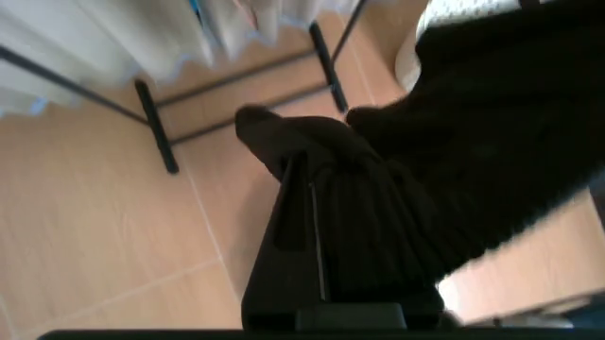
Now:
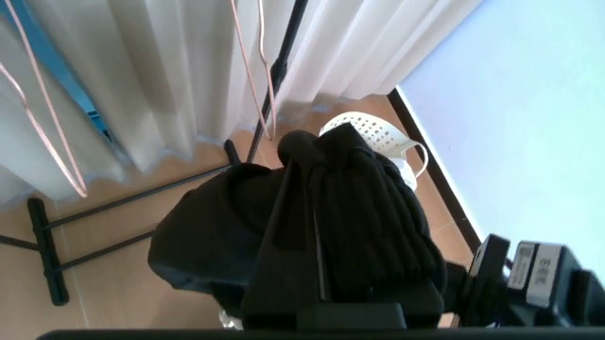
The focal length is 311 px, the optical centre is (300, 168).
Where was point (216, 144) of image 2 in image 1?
[301, 26]
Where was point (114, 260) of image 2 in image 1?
[211, 140]
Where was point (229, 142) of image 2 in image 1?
[315, 24]
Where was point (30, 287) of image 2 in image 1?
[148, 158]
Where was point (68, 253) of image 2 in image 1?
[173, 131]
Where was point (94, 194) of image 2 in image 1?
[186, 76]
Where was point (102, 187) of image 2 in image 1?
[193, 70]
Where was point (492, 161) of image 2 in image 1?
out of view
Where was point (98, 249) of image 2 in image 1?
[197, 130]
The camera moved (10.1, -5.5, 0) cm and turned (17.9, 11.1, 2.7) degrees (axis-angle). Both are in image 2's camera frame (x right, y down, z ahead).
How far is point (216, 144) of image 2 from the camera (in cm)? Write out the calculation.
In image 1: (301, 26)
Lens distortion: small
With the camera's turn undone = (301, 26) rotated by (-17.9, -11.1, -2.7) degrees = (238, 132)
Parallax in x = 238 - 216 = 22 px
Pixels from centre = 238 - 300 = -62 px
Depth = (focal length × move right - pixels from centre × move ahead) / parallax = (311 × 10.1 - (-62) × 0) / 22 = (3141.1 - 0) / 22 = 3141.1 / 22 = 142.8 cm
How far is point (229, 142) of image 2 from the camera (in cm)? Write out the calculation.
In image 1: (315, 24)
Lens distortion: small
With the camera's turn undone = (315, 24) rotated by (-17.9, -11.1, -2.7) degrees = (251, 130)
Parallax in x = 251 - 229 = 22 px
Pixels from centre = 251 - 300 = -49 px
Depth = (focal length × move right - pixels from centre × move ahead) / parallax = (311 × 10.1 - (-49) × 0) / 22 = (3141.1 - 0) / 22 = 3141.1 / 22 = 142.8 cm
